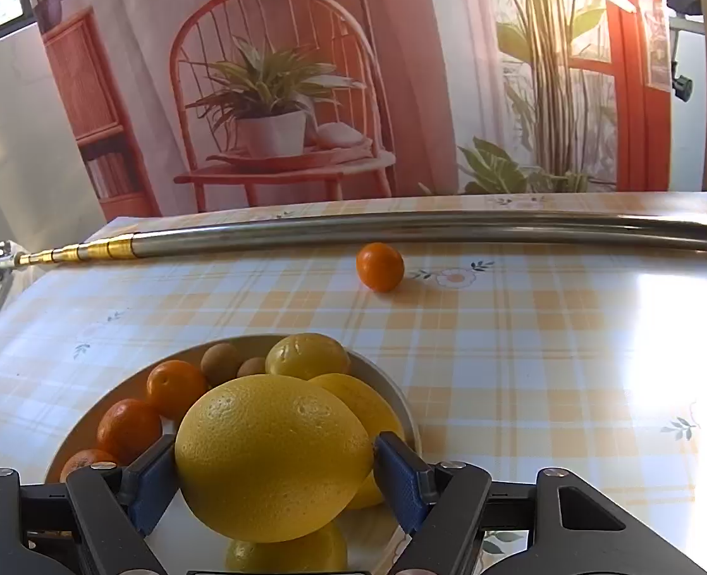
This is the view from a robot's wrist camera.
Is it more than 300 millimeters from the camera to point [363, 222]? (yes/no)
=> Yes.
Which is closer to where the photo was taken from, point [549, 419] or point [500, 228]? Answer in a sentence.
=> Between point [549, 419] and point [500, 228], the lens is nearest to point [549, 419].
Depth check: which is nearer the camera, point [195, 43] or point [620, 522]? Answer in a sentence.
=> Of the two, point [195, 43] and point [620, 522], the one nearest the camera is point [620, 522].
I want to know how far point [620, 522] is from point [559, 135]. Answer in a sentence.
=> Measured in 3D, the distance from point [620, 522] to point [559, 135] is 756 millimeters.
